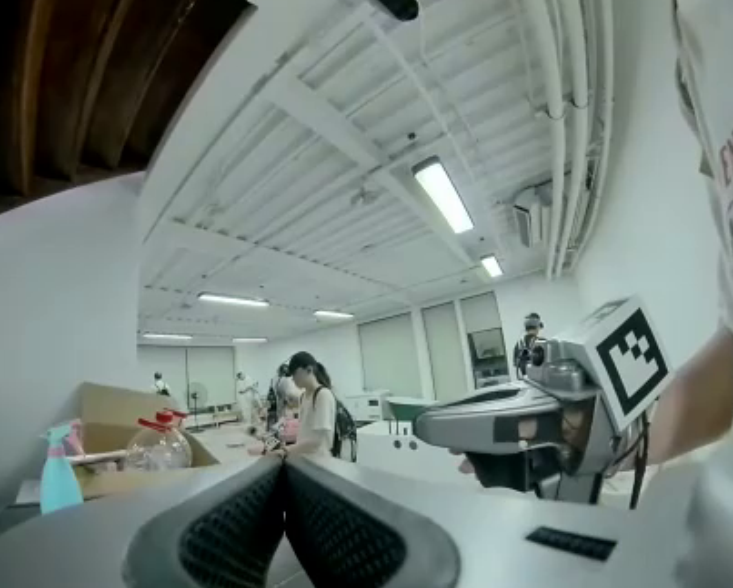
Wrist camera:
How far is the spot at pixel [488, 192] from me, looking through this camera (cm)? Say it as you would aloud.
Two hundred eighty-six centimetres.
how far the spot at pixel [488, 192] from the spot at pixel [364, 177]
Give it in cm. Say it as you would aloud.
One hundred fifty-seven centimetres.
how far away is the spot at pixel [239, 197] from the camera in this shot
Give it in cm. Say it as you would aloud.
Two hundred fourteen centimetres.
